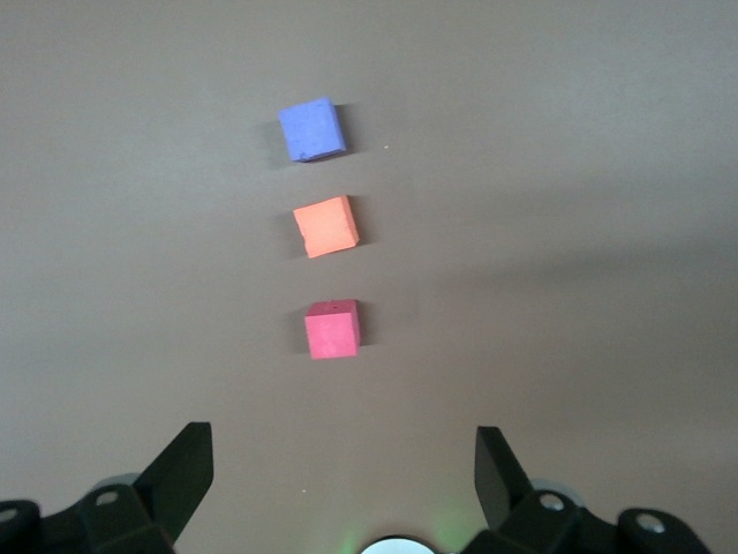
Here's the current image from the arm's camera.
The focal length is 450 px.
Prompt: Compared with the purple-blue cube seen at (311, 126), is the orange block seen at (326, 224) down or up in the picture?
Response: down

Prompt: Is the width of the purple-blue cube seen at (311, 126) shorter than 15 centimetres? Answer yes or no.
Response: yes

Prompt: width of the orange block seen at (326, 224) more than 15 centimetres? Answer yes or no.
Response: no

